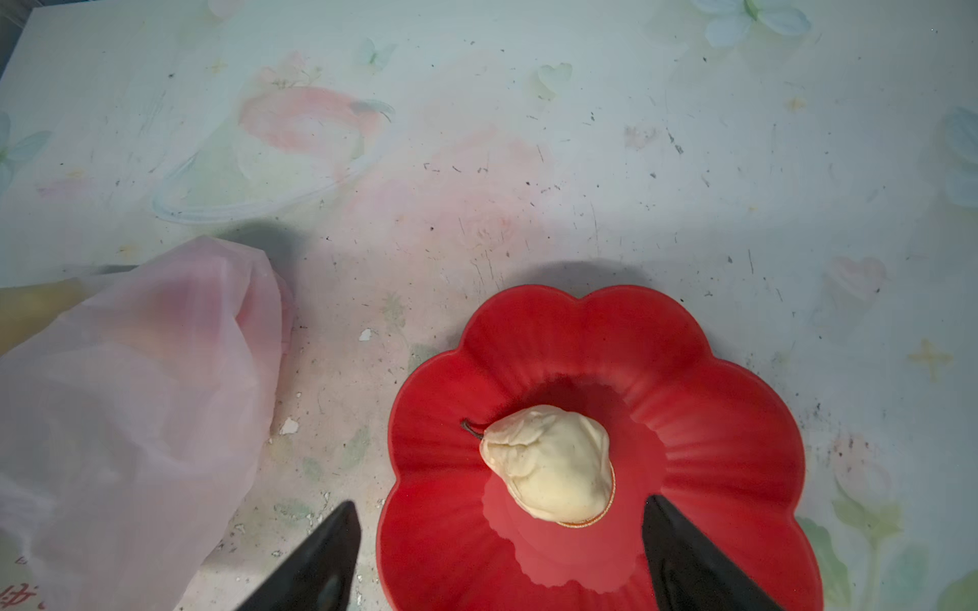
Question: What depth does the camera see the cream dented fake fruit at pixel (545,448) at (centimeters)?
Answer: Approx. 20.3 cm

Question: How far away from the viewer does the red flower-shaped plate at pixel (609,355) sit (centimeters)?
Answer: Approx. 25.2 cm

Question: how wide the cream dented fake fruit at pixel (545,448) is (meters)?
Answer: Approx. 0.072 m

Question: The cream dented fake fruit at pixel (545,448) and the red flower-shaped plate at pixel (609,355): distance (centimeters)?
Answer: Approx. 8.7 cm

